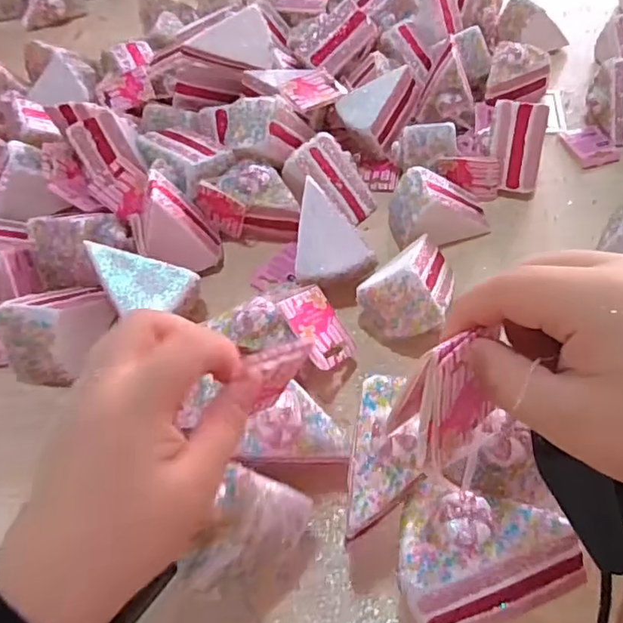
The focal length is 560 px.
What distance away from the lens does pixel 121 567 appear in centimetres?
23.0

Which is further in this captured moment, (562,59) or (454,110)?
(562,59)

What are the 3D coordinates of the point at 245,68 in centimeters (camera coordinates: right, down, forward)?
(-6.3, -25.5, 57.8)

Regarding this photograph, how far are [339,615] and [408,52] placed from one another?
555 millimetres

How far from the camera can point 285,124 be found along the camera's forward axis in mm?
536

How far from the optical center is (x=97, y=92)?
65.4 cm

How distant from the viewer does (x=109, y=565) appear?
229 mm

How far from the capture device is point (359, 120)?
54.4 cm

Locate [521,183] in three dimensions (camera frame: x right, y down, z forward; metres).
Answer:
(0.207, -0.127, 0.506)

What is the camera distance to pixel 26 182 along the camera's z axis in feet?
1.881

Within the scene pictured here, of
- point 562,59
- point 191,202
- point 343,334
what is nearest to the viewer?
point 343,334

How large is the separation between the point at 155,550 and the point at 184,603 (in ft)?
0.553

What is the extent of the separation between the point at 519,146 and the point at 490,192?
0.171 ft

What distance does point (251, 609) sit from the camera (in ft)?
1.204

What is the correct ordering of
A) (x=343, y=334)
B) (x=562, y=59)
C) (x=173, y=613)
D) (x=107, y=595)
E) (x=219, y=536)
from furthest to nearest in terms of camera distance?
1. (x=562, y=59)
2. (x=343, y=334)
3. (x=173, y=613)
4. (x=219, y=536)
5. (x=107, y=595)

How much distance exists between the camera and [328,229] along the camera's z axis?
45.2 centimetres

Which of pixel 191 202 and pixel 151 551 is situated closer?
pixel 151 551

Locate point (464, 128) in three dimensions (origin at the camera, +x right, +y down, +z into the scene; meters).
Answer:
(0.163, -0.195, 0.551)

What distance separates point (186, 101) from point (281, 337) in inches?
12.95

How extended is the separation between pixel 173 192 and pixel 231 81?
0.174m

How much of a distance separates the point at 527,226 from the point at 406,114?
18.2cm

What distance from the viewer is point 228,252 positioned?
80.2 centimetres

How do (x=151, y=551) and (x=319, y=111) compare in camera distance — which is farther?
(x=319, y=111)
